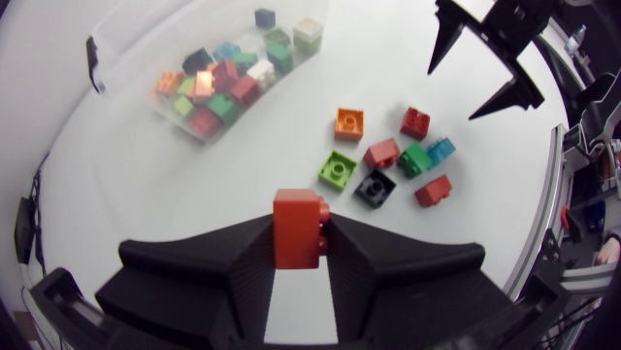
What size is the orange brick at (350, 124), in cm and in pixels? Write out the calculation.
Physical size ≈ 3.2 cm
Endpoints: (335, 122), (362, 126)
Apparent size = √((362 - 335)² + (126 - 122)²) = 27 px
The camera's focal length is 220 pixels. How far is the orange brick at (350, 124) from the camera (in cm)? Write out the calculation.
Depth = focal length · physical size / apparent size = 220 · 3.2 / 27 = 26.1 cm
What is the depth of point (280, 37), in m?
0.22
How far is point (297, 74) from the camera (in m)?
0.30
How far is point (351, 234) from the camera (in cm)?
7.3
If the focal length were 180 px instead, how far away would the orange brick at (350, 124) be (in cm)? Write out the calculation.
Depth = focal length · physical size / apparent size = 180 · 3.2 / 27 = 21.3 cm
